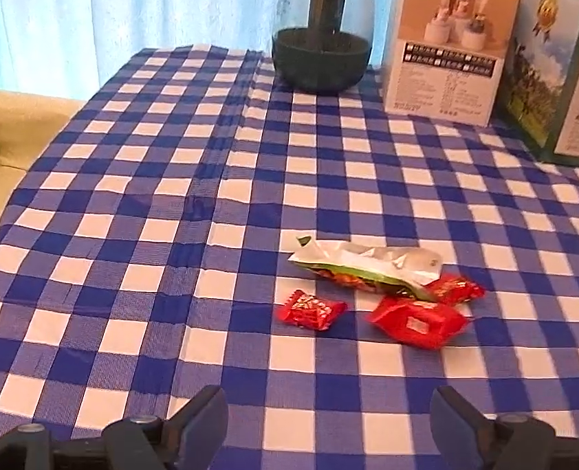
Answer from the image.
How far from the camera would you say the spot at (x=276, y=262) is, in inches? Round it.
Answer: The depth is 15 inches.
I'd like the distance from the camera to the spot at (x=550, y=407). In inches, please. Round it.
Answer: Around 11 inches.
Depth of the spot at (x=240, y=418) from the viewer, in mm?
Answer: About 276 millimetres.
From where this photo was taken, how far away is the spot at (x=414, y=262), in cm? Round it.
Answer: It's 37 centimetres away.
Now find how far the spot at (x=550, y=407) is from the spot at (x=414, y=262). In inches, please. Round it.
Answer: Somewhere around 6 inches.
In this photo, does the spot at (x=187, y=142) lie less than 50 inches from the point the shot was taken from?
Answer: yes
